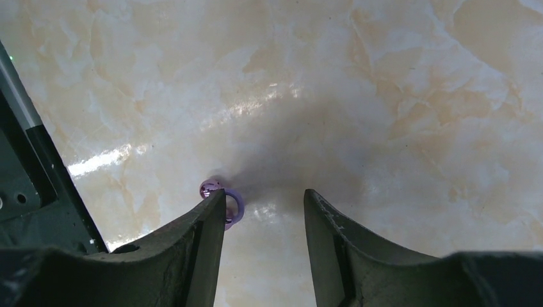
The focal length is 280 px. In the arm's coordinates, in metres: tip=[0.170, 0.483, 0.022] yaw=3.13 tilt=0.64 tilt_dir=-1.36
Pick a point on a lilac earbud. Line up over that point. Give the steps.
Lilac earbud: at (232, 219)
Where the gripper would land: (266, 189)
Offset right in the picture ≈ -0.020 m
Offset up in the picture ≈ -0.019 m
Picture right, in the arm's axes = (cos(yaw), sin(yaw)) = (cos(3.13), sin(3.13)) = (-1.000, 0.012)
Picture up, in the arm's axes = (-sin(yaw), cos(yaw)) = (-0.012, -1.000)
Move = offset right × picture right + offset up × picture up = -0.020 × (-1.000, 0.012) + (-0.019) × (-0.012, -1.000) = (0.020, 0.019) m
New position = tip + move = (0.170, 0.483) + (0.020, 0.019) = (0.190, 0.502) m
Length of the move = √(0.020² + 0.019²) = 0.028 m
Already lined up (within 0.02 m)? 0.028 ≥ 0.02, so no
